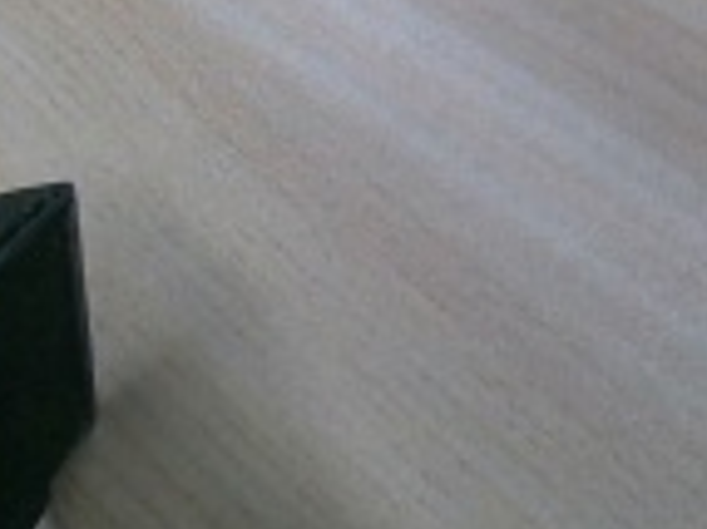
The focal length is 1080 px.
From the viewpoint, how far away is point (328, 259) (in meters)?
0.105

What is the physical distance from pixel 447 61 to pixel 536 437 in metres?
0.040

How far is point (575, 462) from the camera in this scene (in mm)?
95

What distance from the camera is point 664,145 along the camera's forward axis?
0.105 metres

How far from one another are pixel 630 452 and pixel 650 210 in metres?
0.024

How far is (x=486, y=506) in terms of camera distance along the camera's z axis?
9.5 cm

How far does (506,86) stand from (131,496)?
2.07 inches

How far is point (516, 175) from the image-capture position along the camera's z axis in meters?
0.106

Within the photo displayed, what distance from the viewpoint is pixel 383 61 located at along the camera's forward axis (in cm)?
11.2

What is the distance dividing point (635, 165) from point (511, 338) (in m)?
0.022

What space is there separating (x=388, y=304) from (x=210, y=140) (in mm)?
26

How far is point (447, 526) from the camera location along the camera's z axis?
3.74 inches

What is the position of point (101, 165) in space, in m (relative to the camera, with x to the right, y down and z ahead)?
(-0.025, -0.010, 0.112)

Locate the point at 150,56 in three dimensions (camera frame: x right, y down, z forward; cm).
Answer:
(-2.1, -2.2, 11.6)

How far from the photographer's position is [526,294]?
10.1cm

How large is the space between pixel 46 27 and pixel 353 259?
0.044 m

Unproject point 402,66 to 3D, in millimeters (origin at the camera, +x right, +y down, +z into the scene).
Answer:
(5, -21, 112)

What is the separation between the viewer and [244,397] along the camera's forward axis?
0.102 m
